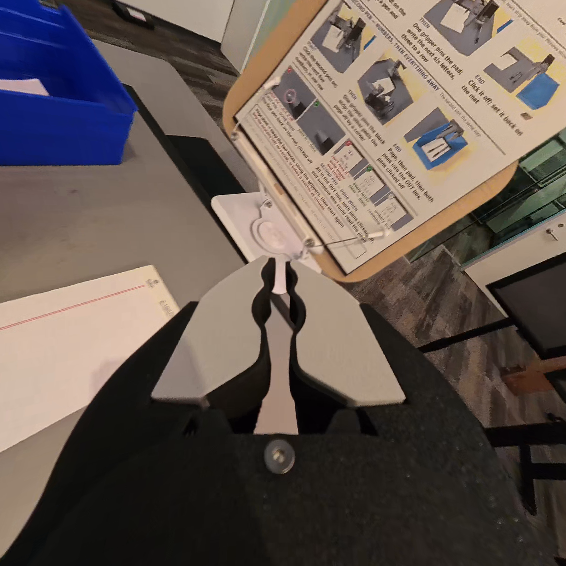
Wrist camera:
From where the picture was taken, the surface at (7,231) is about 0.3 m away.
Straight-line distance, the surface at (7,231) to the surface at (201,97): 2.4 m.
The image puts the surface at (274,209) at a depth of 0.5 m.
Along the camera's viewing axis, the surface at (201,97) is 2.1 m out.
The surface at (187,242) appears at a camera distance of 0.4 m.
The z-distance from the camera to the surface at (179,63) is 2.2 m.
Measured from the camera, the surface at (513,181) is 4.9 m away.
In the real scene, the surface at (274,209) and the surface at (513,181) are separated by 6.4 m, point to point.
